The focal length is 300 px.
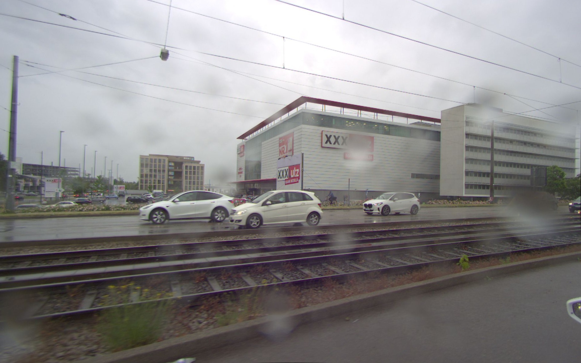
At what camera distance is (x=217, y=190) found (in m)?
15.8

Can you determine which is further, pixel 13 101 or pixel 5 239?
pixel 13 101

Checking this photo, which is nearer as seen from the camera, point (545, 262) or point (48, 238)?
point (545, 262)

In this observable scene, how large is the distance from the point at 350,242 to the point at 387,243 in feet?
3.70

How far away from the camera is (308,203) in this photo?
13.4 metres

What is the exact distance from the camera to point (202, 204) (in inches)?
597

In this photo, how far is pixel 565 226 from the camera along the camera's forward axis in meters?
13.7

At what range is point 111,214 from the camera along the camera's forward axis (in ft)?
71.4

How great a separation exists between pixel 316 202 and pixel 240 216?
3.43 m

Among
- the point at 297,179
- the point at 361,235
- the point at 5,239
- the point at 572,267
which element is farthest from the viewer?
the point at 297,179

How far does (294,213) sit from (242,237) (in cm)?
338

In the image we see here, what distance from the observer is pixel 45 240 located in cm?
849

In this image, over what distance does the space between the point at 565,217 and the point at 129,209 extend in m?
29.5

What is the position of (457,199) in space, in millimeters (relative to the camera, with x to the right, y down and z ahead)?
(25135, 2380, 45497)

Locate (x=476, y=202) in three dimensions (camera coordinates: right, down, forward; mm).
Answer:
(24167, 2431, 39120)

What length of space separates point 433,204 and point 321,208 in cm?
2693

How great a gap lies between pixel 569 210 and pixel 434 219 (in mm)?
13952

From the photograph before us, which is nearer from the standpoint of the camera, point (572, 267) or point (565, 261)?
point (572, 267)

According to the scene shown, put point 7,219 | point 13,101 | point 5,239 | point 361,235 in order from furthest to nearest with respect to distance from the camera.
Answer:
1. point 13,101
2. point 7,219
3. point 361,235
4. point 5,239

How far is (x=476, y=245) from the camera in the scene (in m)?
9.21

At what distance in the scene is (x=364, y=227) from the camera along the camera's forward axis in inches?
512

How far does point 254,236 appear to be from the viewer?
416 inches

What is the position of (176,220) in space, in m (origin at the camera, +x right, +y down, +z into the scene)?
(-5.74, 1.77, 14.74)
